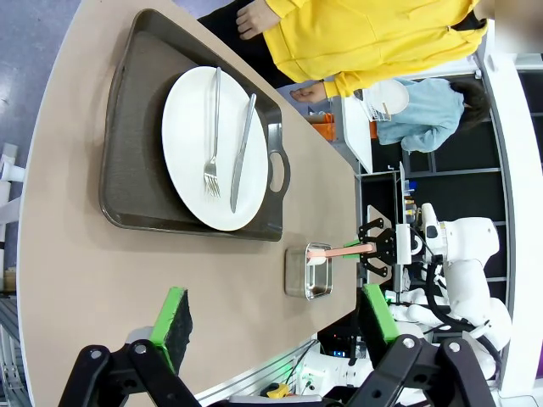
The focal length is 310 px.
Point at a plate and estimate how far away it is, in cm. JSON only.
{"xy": [191, 144], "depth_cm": 41.0}
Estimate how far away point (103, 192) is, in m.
0.286
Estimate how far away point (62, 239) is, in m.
0.255
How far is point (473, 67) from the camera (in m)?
3.496
